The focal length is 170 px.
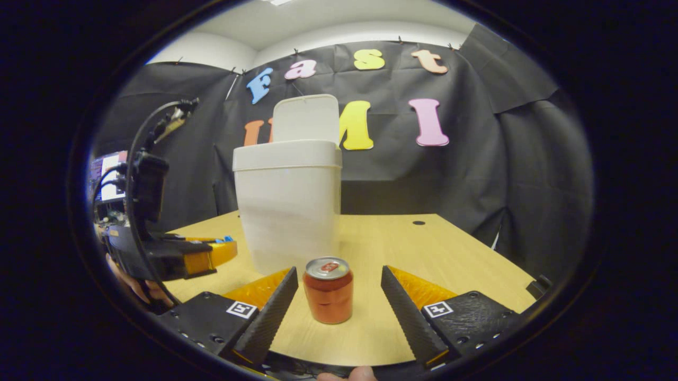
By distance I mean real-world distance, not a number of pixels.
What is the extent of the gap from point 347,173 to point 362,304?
703 mm

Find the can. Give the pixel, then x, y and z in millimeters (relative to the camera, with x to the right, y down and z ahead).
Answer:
(328, 290), at (-14, 120, 161)

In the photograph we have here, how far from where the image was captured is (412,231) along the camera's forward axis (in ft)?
1.818

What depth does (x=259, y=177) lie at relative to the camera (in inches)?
10.43

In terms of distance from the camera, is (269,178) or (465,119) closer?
(269,178)

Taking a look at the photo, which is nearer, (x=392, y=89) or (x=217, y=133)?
(x=392, y=89)

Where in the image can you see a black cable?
[132, 154]

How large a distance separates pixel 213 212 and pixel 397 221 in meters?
1.274

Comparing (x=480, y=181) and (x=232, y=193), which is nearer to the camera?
(x=480, y=181)

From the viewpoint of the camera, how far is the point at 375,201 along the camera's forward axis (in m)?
0.829

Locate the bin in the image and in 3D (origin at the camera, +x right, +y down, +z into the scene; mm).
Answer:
[288,206], at (-87, 19, 267)

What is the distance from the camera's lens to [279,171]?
0.259 metres

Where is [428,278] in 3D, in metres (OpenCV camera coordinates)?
(0.177, 0.188, 0.271)

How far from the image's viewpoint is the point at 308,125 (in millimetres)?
424

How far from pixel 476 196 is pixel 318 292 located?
0.892m

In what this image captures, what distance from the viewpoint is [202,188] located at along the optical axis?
0.929m

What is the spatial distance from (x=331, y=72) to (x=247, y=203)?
105.5 cm

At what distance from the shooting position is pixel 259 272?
0.990 feet

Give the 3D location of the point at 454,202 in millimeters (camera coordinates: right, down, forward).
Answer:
(573, 36, 722)

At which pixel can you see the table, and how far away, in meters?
(424, 253), 0.380 meters

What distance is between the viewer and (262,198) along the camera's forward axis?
0.267 m
